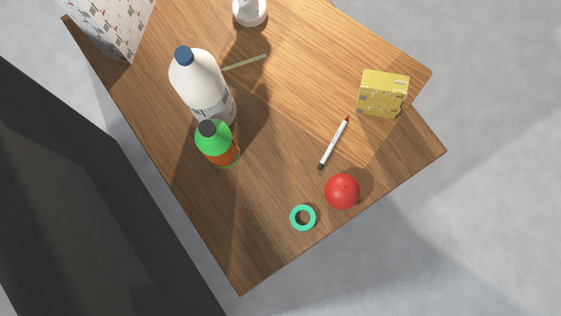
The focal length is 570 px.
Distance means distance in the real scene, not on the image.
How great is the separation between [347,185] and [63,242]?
1.707 ft

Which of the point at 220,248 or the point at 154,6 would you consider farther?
the point at 154,6

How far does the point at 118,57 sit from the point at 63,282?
0.569 meters

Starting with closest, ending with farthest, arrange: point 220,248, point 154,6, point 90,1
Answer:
1. point 90,1
2. point 220,248
3. point 154,6

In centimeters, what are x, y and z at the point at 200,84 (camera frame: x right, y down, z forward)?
(-13.6, -12.6, 98.3)

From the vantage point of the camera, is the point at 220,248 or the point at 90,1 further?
the point at 220,248

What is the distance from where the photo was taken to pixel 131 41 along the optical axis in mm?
1235

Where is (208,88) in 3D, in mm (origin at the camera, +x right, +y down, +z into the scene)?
(-125, -120, 997)

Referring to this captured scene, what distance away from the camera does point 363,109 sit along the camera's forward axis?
1.185m

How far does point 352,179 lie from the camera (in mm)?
1129

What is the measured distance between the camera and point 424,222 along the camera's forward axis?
6.351 ft

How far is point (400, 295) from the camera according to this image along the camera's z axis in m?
1.889

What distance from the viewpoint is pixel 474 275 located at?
74.34 inches

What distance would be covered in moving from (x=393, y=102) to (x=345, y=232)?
914mm

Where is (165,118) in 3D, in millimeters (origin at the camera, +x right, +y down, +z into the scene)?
(-247, -85, 1237)

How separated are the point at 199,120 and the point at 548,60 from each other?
1.447 metres

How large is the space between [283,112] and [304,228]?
0.253 metres

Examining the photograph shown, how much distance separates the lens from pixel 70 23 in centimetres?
130.0

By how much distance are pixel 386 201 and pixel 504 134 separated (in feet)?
1.566

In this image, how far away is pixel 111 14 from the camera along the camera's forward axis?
111.3 cm

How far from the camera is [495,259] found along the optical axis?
1895mm

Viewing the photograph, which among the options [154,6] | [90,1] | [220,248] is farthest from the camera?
[154,6]
